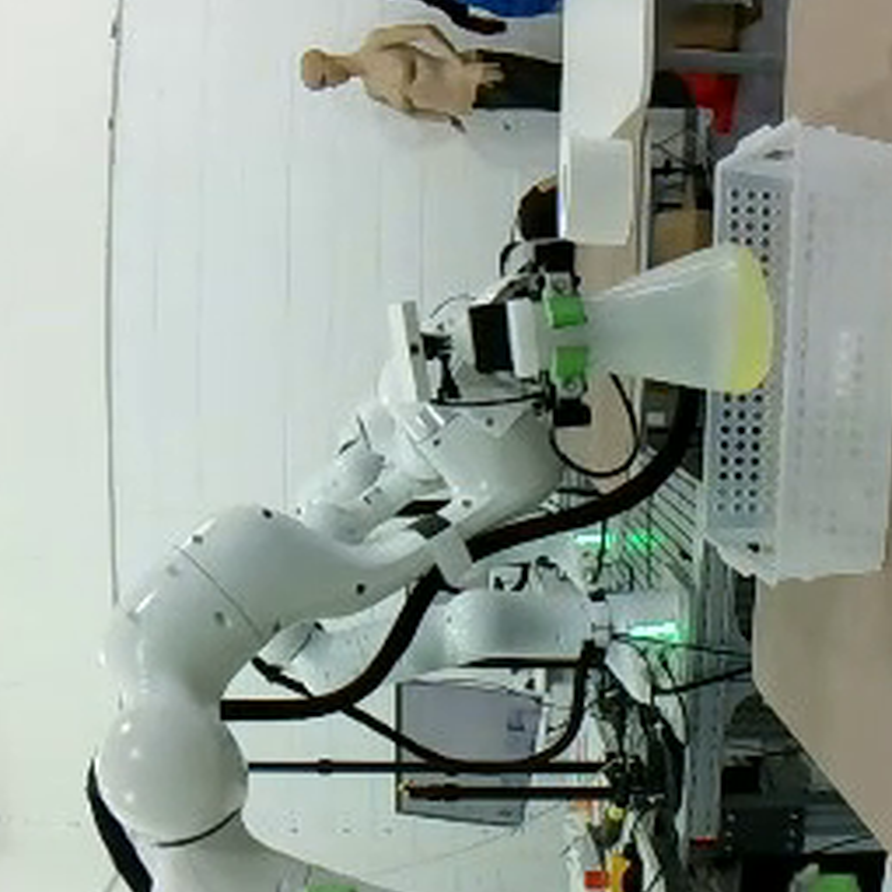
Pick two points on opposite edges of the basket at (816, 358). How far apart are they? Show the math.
Actual size: about 28.1 cm
Edges: (794, 580), (814, 126)
Size in the image = sqrt((814 - 794)^2 + (580 - 126)^2) = 454 px
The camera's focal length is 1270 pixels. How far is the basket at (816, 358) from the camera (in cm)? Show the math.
Depth = focal length * actual size / size in the image = 1270 * 28.1 / 454 = 78.6 cm
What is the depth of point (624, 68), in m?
1.709
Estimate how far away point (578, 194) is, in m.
1.732
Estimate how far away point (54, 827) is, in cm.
411.7
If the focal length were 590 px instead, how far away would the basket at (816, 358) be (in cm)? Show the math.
Depth = focal length * actual size / size in the image = 590 * 28.1 / 454 = 36.5 cm
